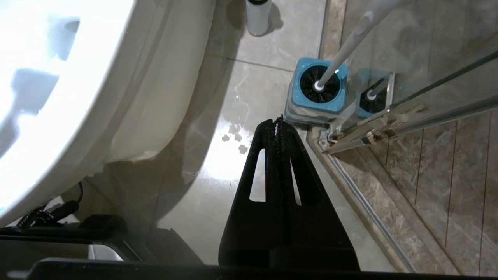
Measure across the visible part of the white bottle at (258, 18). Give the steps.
Physical size ≈ 5.2 cm
Opposite edges: (246, 18), (269, 18)
Size in pixels = 269 - 246 = 23 px
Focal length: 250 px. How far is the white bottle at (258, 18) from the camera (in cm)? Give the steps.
Depth = focal length * physical size / size in pixels = 250 * 5.2 / 23 = 56.5 cm
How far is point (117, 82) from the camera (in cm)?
26.2
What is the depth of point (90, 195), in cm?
61.7
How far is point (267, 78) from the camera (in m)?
0.644
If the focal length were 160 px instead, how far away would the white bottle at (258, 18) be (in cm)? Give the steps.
Depth = focal length * physical size / size in pixels = 160 * 5.2 / 23 = 36.2 cm
